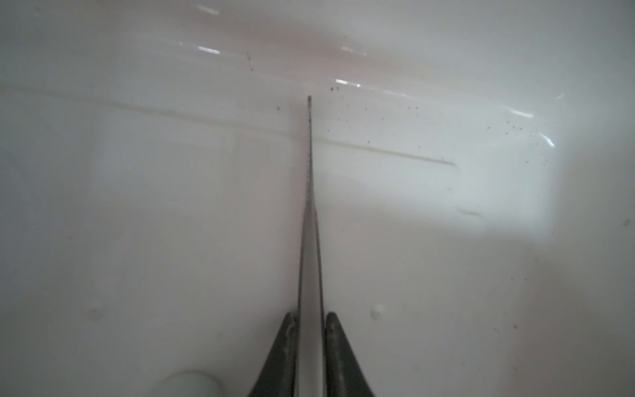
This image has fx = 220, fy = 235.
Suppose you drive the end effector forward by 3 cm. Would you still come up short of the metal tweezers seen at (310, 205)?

Nope.

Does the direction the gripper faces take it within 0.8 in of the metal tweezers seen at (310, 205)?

Nope.

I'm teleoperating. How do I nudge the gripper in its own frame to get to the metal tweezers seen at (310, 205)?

0.1 cm right, 4.4 cm up, 1.9 cm forward.

